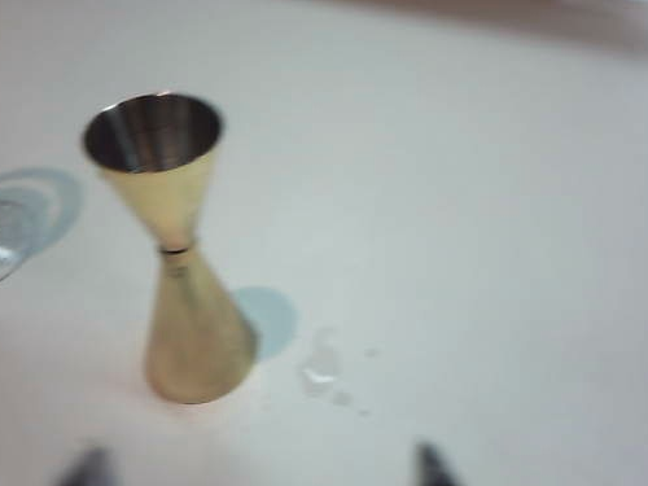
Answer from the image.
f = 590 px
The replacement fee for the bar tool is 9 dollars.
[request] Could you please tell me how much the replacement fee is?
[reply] The replacement fee is 9 dollars.
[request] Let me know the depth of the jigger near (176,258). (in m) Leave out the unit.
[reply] 0.22
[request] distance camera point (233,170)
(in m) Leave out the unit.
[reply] 0.36
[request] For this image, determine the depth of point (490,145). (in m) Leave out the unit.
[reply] 0.38
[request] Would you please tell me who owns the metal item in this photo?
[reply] I'm sorry, but I can't tell who owns it from the photo.
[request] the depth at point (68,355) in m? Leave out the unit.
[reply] 0.27
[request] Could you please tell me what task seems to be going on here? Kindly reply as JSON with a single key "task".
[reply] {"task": "possibly reaching for or handling a gold-coloured hourglass-shaped metal cup"}
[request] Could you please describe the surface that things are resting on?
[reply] They are resting on a plain, smooth, whitish surface.
